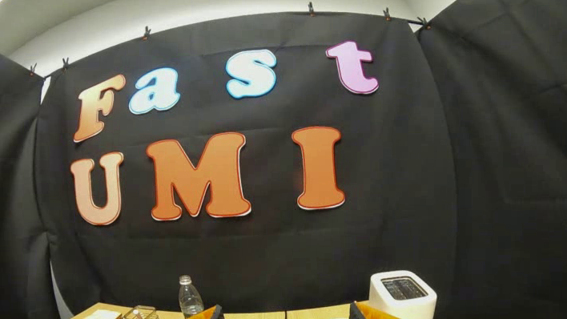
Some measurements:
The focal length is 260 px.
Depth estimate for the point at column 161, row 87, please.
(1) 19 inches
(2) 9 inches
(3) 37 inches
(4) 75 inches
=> 3
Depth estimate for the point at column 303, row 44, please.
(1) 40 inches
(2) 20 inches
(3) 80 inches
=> 1
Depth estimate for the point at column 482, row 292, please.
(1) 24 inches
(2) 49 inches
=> 1
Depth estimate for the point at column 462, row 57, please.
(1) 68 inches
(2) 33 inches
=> 2
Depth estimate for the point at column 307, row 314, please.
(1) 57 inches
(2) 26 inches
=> 2
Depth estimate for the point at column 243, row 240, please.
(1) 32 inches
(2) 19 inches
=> 1
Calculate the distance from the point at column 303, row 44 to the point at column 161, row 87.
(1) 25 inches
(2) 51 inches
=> 1
